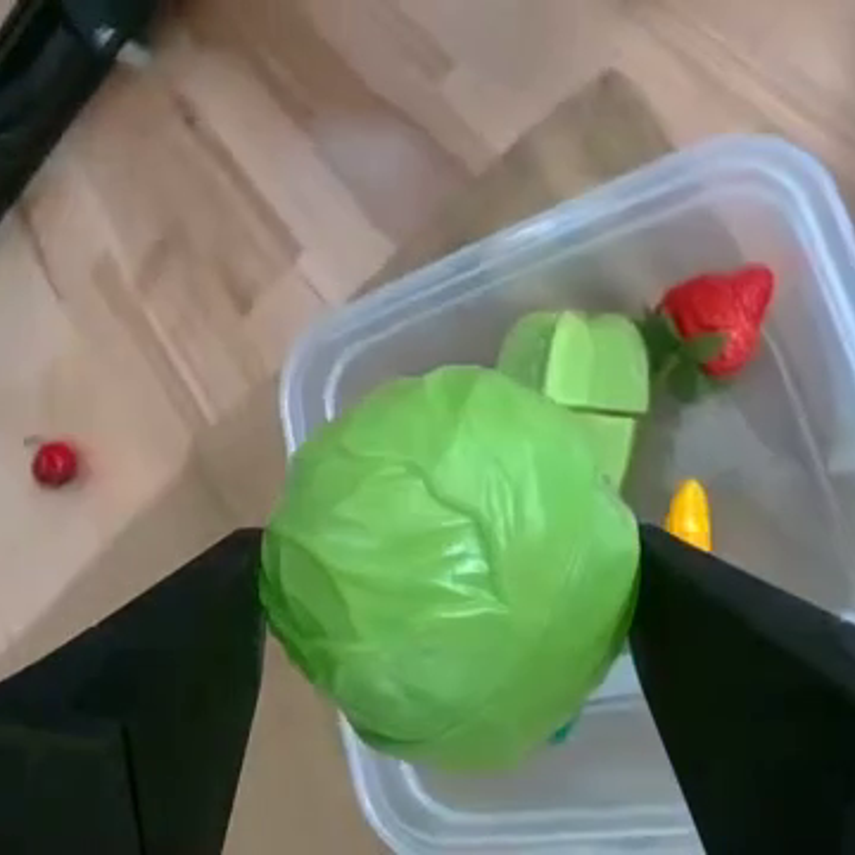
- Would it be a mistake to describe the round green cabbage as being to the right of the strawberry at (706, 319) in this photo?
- Yes
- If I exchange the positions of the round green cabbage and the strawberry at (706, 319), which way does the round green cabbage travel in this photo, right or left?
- Right
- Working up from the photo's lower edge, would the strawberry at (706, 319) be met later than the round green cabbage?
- Yes
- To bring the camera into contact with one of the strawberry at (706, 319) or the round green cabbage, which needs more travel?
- The strawberry
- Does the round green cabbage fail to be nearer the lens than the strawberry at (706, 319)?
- No
